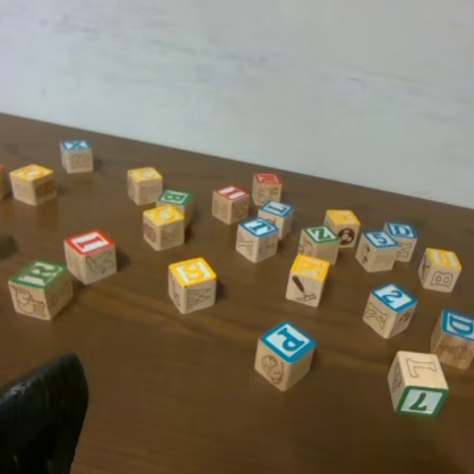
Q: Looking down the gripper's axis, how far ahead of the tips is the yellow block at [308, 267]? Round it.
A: roughly 26 cm
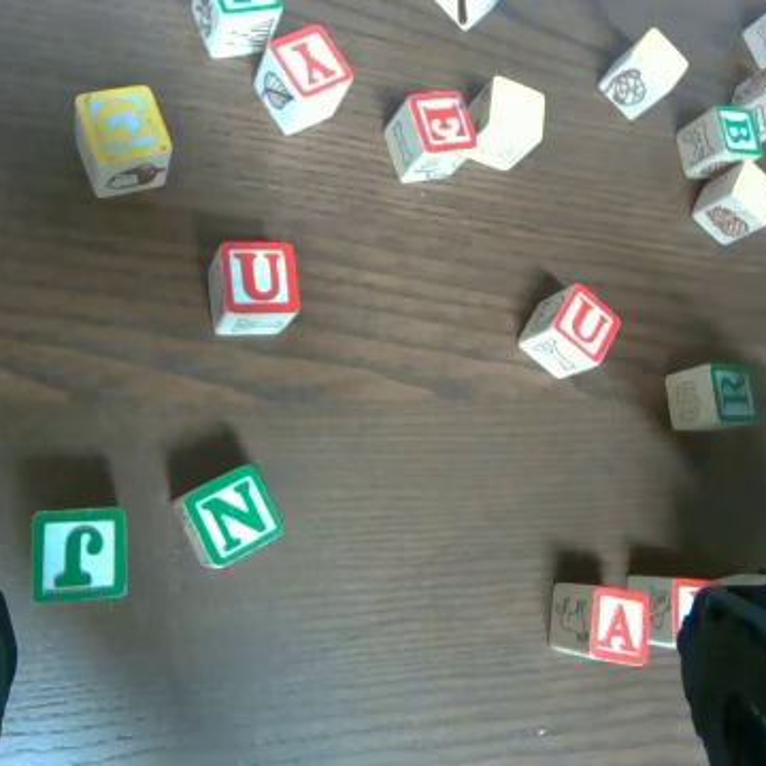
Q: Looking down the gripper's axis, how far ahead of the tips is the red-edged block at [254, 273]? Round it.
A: roughly 20 cm
